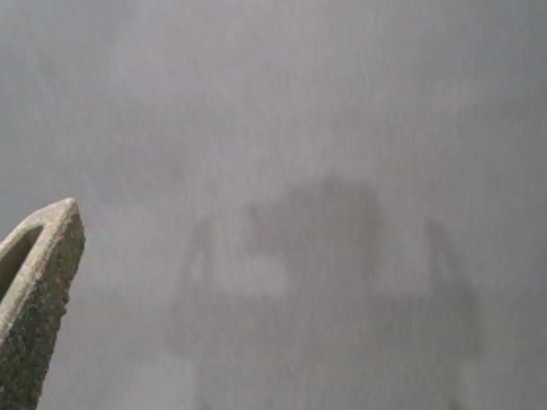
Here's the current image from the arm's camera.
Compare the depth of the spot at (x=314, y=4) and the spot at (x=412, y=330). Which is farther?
the spot at (x=314, y=4)
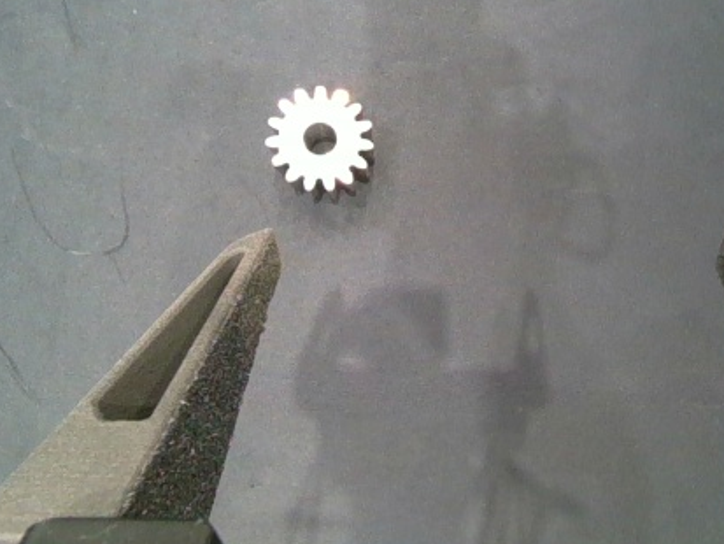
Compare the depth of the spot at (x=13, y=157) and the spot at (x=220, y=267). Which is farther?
the spot at (x=13, y=157)
